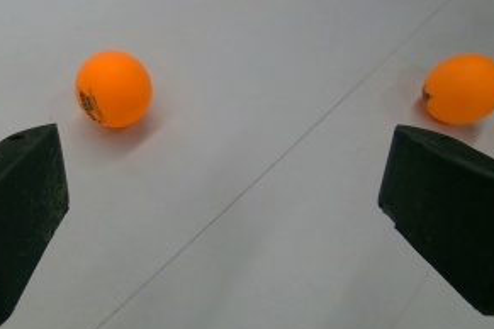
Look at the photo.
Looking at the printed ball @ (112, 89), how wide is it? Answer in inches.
around 1.5 in
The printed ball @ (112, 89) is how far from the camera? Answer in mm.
around 180 mm
